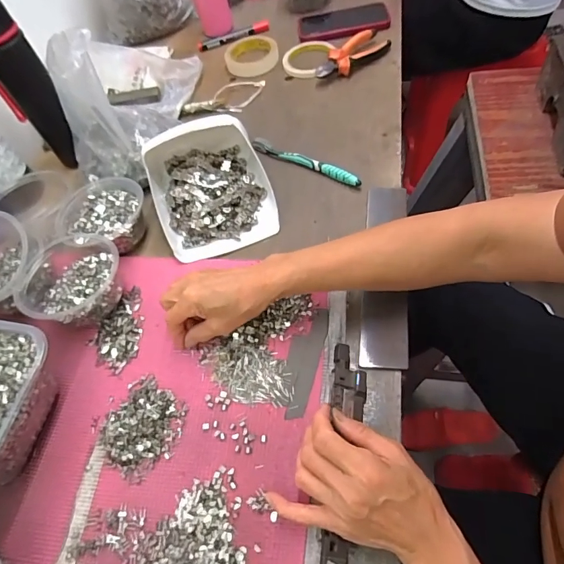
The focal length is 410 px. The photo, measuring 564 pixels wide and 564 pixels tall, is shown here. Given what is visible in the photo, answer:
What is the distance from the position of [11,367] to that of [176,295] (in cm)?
17.0

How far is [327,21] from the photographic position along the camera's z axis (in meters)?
0.815

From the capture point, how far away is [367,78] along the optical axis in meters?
0.691

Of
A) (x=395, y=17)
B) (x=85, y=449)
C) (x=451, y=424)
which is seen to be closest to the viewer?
(x=85, y=449)

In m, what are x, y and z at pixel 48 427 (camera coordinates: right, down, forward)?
(-0.248, 0.154, 0.440)

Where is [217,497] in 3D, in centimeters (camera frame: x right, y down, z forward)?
(-5.9, 19.5, 37.5)

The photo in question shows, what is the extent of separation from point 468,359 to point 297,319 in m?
0.313

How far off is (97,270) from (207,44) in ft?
1.856

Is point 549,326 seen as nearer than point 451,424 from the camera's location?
Yes

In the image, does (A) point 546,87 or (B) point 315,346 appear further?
(A) point 546,87

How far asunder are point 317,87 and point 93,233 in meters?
0.431

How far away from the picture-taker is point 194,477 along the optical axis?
1.272ft

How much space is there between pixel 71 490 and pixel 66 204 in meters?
0.353

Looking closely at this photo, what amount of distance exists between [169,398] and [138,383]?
0.135ft

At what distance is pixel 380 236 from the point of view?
407mm

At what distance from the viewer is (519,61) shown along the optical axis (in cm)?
106.7

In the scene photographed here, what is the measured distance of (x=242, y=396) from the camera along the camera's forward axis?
0.422 meters

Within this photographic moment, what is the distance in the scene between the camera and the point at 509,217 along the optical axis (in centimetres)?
35.3

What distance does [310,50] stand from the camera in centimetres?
75.7

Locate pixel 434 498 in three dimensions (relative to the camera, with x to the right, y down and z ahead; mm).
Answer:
(119, 169, 324)

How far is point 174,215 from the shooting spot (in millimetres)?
554

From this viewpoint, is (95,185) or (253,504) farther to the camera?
(95,185)

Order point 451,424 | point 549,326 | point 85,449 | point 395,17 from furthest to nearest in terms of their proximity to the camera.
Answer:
1. point 451,424
2. point 395,17
3. point 549,326
4. point 85,449
